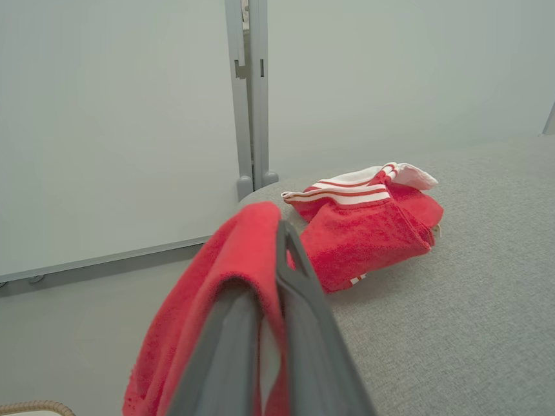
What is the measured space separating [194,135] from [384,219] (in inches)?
21.78

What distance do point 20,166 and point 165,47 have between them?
387mm

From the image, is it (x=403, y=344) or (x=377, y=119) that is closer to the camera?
(x=403, y=344)

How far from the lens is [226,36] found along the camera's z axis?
63.5 cm

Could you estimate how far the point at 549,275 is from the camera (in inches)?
12.13

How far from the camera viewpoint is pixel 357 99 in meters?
0.80

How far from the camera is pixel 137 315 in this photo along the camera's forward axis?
0.72m

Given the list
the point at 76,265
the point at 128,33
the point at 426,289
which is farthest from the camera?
the point at 76,265

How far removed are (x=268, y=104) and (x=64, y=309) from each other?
27.13 inches

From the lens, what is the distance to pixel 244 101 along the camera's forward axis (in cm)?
71.5

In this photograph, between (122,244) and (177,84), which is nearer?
(177,84)

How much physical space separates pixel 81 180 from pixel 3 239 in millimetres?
230

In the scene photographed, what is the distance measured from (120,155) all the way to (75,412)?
497mm

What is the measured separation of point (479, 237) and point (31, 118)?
0.76 metres

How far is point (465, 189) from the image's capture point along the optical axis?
1.444 feet

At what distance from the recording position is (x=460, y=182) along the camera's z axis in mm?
461

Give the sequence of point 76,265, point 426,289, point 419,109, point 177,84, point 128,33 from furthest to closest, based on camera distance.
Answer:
point 419,109
point 76,265
point 177,84
point 128,33
point 426,289

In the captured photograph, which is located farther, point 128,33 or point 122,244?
point 122,244

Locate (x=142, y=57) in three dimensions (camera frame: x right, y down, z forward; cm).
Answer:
(-26.5, -29.6, 59.9)

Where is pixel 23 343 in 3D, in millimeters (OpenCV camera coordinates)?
(-550, 295, 647)

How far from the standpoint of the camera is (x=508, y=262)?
0.32 metres

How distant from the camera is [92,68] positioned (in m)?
0.58

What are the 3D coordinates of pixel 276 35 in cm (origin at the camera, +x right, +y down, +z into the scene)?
(-0.2, -36.7, 66.3)
